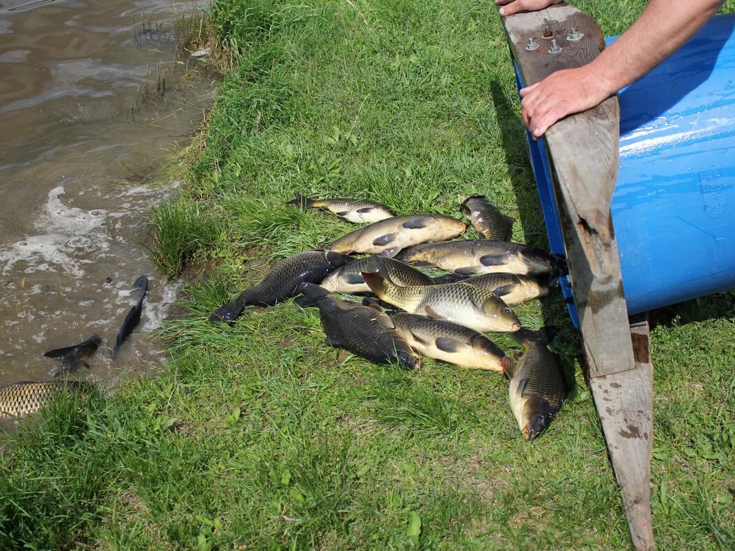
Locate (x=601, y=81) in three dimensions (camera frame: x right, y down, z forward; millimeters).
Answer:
(1036, -858, 3022)

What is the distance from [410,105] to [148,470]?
4.25 metres

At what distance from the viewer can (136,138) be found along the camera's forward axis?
7356 millimetres

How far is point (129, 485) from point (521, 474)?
2007 mm

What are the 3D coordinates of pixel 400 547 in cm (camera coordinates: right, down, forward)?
(15, 125, 313)

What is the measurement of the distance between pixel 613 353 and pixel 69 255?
172 inches

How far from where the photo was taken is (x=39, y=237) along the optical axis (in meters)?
5.88

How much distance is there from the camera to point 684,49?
3.43 m

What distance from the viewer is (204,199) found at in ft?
19.4

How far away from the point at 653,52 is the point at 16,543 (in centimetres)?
361

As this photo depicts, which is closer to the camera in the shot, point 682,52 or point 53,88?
point 682,52

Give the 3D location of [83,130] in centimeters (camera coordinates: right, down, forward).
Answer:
(-317, -162, 761)

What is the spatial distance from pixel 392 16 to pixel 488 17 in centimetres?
108

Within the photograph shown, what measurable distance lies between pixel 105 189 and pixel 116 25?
4345 millimetres

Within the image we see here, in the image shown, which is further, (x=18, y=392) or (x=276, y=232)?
(x=276, y=232)

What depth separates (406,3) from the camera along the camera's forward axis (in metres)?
7.81

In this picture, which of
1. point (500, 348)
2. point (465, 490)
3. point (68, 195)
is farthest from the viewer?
point (68, 195)

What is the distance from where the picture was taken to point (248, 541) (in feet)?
10.5

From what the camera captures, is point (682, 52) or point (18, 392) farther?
point (18, 392)

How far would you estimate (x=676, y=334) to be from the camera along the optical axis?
4.10m

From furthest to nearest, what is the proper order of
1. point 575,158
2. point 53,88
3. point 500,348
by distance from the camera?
point 53,88 > point 500,348 > point 575,158

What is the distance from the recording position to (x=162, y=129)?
7.48m

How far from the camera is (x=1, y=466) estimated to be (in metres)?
3.54
